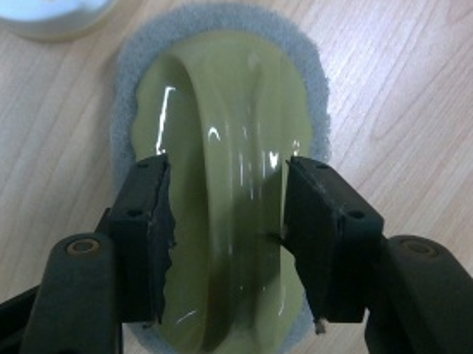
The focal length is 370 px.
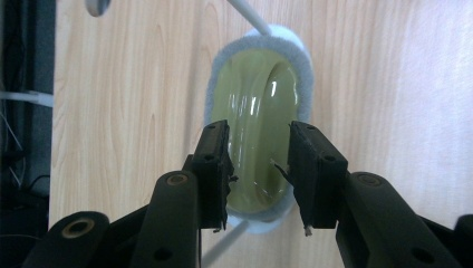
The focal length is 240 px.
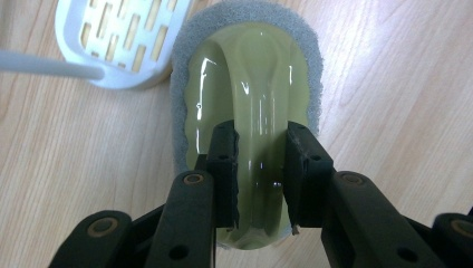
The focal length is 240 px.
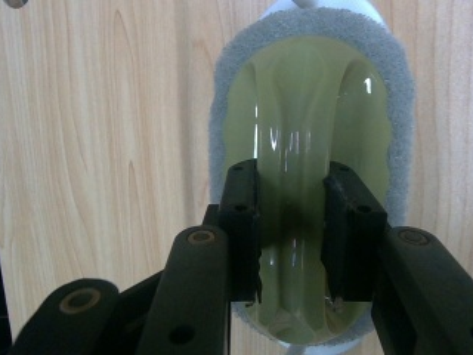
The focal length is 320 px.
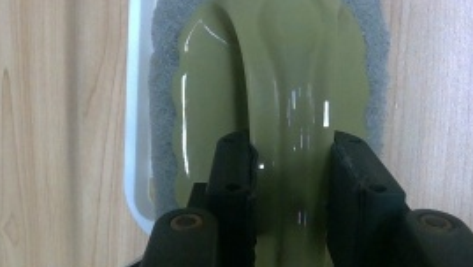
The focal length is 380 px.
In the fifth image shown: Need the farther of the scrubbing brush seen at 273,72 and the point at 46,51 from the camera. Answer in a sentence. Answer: I'd go with the point at 46,51.
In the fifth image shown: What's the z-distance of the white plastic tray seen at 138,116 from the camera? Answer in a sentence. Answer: It's about 0.202 m away.
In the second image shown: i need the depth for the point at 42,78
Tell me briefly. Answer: Looks like 1.373 m.
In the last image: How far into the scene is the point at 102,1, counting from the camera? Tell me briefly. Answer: Roughly 0.219 m from the viewpoint.
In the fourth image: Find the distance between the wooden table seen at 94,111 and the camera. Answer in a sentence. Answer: I'd estimate 0.236 m.
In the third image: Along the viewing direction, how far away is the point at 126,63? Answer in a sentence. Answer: I'd estimate 0.151 m.
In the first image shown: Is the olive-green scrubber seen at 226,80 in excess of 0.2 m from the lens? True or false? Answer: False
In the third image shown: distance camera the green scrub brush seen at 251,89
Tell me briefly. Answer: Depth: 0.094 m.
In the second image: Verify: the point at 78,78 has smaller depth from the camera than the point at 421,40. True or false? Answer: False
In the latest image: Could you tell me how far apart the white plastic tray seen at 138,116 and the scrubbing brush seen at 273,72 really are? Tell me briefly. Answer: Approximately 0.122 m.
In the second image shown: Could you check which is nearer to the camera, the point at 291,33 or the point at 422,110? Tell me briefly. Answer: Going with the point at 422,110.
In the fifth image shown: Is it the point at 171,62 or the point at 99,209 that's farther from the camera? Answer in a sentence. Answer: The point at 99,209 is further away.
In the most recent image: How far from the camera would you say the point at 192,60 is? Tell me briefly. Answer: 0.115 m or so.
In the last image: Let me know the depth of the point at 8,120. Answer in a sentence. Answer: It's roughly 0.244 m from the lens.
